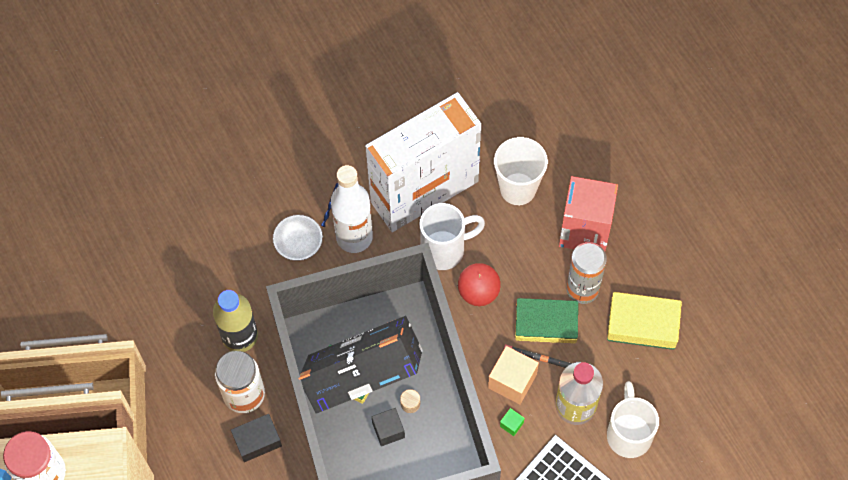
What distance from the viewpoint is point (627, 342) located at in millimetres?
2641

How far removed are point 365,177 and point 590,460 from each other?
1.972ft

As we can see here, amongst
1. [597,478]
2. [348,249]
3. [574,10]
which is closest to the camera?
[597,478]

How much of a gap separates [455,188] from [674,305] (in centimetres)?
40.4

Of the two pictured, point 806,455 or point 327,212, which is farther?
point 327,212

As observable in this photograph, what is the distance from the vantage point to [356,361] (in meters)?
2.484

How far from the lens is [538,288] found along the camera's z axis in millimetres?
2685

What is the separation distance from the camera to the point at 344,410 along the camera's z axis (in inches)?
102.48

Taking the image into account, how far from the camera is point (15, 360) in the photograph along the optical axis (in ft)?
8.289

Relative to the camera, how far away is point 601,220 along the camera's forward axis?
8.522 ft

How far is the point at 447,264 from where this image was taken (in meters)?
2.680

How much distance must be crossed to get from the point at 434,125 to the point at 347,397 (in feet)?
1.439

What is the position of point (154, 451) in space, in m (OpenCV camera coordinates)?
(-0.418, 0.328, 2.582)

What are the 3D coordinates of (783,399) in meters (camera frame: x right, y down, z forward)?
(0.562, 0.249, 2.606)

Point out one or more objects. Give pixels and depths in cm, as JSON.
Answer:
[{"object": "box", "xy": [588, 213], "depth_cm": 260.3}, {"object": "block", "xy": [256, 438], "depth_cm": 255.3}]

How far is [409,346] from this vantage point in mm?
2501

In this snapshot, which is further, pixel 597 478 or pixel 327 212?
pixel 327 212

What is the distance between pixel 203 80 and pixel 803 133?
3.339ft
